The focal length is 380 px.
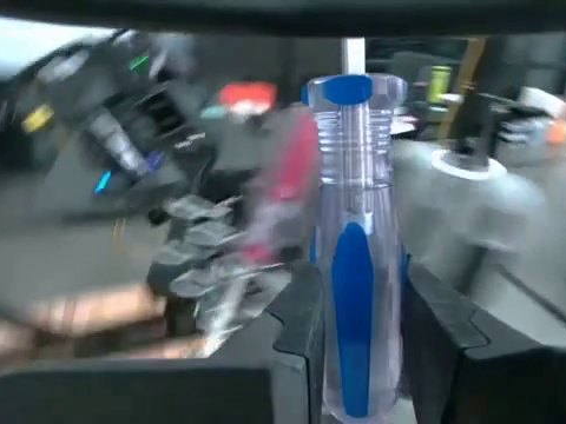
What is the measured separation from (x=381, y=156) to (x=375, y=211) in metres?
0.014

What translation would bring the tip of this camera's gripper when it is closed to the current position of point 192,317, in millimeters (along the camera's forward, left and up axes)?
(631, 189, -179)

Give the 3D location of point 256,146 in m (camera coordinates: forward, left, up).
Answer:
(1.112, 0.072, 0.187)

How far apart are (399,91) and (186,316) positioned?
0.712m

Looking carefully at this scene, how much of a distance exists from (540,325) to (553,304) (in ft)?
0.681

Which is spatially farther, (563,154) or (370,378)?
(563,154)

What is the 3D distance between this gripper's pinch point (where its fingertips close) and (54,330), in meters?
0.806

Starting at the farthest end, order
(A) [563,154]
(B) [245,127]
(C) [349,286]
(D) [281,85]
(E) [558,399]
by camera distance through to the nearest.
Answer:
(A) [563,154], (D) [281,85], (B) [245,127], (C) [349,286], (E) [558,399]

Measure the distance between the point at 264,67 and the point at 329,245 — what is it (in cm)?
147.6

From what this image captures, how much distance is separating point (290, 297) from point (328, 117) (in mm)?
43

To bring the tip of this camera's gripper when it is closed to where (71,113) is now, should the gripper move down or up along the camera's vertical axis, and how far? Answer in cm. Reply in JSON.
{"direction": "up", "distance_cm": 10.6}

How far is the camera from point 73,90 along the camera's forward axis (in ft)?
1.179

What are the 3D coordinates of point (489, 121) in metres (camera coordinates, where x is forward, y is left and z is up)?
(1.927, -1.101, 0.481)

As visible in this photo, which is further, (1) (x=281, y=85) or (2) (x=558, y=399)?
(1) (x=281, y=85)

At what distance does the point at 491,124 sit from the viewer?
6.353 ft

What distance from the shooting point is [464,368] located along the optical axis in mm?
58

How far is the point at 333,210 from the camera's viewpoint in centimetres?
9.3

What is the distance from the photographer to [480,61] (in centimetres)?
180.2

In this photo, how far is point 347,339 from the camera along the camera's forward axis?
0.095 m

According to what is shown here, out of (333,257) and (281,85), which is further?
(281,85)

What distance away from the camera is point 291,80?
148.9cm

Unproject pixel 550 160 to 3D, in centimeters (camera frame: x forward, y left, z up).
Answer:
(345.1, -259.7, 50.0)

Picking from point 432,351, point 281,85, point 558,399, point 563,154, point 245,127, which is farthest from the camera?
point 563,154

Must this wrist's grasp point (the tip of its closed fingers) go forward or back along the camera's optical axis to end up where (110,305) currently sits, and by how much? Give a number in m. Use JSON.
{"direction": "forward", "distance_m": 0.702}

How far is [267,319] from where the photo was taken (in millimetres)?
72

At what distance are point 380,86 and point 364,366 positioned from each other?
69 mm

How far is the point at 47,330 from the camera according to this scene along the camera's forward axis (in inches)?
29.61
